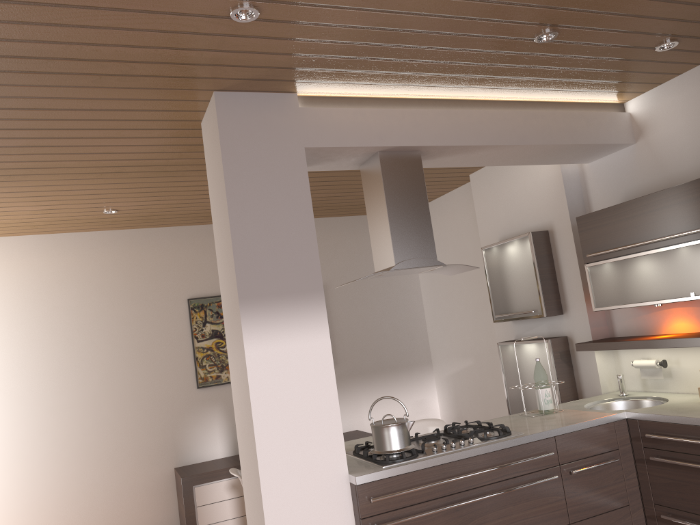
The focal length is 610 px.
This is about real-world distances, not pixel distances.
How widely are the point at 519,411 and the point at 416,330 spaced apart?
189 centimetres

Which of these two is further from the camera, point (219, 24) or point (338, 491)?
point (338, 491)

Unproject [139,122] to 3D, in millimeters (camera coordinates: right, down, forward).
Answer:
(-1044, -695, 3000)

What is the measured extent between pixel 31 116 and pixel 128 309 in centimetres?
275

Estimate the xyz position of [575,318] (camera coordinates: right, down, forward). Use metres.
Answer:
(1.53, 0.38, 4.12)

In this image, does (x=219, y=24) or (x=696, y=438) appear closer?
(x=219, y=24)

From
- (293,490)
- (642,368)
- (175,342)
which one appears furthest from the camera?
(175,342)

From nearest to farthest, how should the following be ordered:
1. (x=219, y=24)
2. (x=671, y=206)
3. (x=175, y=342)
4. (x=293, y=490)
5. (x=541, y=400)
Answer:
(x=219, y=24) → (x=293, y=490) → (x=671, y=206) → (x=541, y=400) → (x=175, y=342)

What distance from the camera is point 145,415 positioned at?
5166 mm

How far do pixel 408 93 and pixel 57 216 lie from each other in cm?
295

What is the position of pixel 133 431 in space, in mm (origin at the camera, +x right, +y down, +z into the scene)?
(-1825, 1427, 5113)

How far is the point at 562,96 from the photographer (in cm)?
349

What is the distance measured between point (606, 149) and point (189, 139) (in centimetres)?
252

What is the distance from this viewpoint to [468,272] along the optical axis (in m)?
5.51

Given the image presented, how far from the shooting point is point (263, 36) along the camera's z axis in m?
2.34

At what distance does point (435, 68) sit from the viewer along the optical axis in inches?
113

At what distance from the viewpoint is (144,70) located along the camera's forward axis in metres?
2.48

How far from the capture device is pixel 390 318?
20.2 ft

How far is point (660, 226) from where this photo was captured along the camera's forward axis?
325 centimetres

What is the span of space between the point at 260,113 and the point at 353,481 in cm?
173

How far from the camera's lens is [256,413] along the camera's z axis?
2609 mm

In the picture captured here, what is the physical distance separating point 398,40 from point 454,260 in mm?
3392

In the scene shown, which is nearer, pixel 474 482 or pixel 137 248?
pixel 474 482
